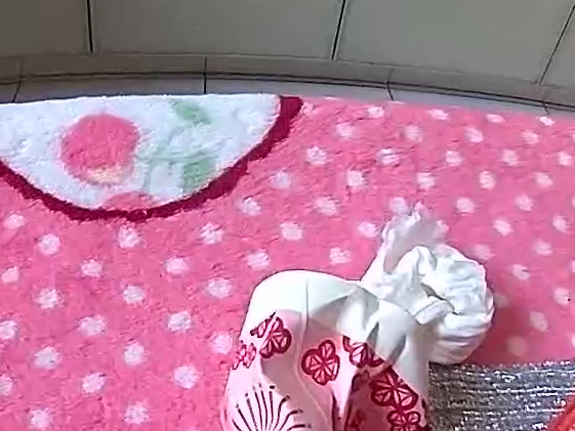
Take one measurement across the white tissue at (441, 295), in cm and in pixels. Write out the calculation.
Real size ≈ 4.6 cm
Endpoints: (382, 231), (482, 341)
Size in the image = √((482 - 382)² + (341 - 231)²) = 149 px
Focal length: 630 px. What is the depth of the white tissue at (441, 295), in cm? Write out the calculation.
Distance from the camera = focal length × real size / size in the image = 630 × 4.6 / 149 = 19.4 cm
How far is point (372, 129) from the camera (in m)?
0.24
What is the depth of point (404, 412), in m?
0.17
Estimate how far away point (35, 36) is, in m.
0.87
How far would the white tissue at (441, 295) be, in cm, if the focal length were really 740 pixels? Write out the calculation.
Distance from the camera = focal length × real size / size in the image = 740 × 4.6 / 149 = 22.8 cm
